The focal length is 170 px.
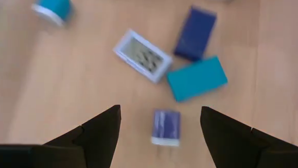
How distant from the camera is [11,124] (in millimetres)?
195

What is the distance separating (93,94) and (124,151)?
77 mm

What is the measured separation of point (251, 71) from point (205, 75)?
0.066 m

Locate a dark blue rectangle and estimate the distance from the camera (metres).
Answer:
(195, 33), 0.199 metres

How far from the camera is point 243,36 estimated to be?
215 mm

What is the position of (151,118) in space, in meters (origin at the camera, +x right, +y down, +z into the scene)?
(0.003, 0.041, 0.197)

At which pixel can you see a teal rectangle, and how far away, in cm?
[197,78], 18.9 cm

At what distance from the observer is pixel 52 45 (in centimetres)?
21.1

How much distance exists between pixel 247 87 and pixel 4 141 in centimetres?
29.7

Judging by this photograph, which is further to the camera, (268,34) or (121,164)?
(268,34)

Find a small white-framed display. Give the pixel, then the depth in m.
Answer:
[143,55], 0.209 m

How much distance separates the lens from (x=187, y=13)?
0.220m

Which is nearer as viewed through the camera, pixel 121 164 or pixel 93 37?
pixel 121 164

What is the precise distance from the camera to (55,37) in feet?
0.699

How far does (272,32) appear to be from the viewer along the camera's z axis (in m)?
0.217

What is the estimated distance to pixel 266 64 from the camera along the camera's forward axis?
0.210 metres

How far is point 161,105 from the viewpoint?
20.0 centimetres

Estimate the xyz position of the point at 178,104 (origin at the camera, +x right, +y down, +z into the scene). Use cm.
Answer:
(3.5, 2.4, 20.0)

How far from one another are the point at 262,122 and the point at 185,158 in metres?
0.101
